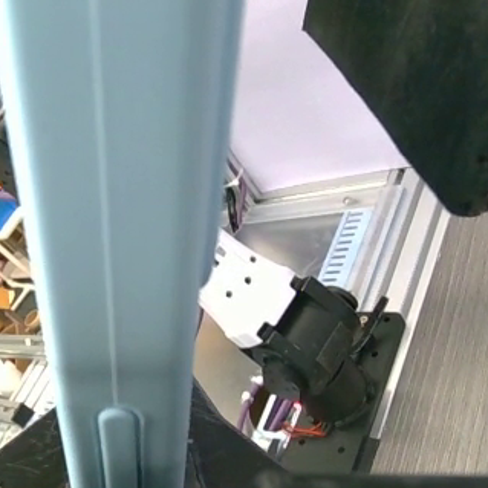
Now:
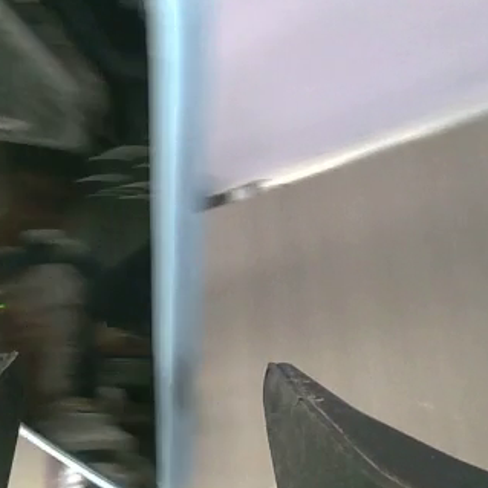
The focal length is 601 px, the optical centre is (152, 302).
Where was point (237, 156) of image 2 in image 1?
out of view
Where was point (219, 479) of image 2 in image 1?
out of view
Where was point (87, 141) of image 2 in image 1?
moved
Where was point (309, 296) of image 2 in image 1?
out of view
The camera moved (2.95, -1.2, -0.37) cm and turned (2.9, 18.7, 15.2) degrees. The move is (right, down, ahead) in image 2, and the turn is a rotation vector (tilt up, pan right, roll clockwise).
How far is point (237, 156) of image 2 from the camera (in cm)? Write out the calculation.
In image 1: out of view, so can't triangulate
Depth ≈ 71.1 cm
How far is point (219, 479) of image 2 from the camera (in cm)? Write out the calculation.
In image 1: out of view, so can't triangulate
Depth ≈ 51.2 cm
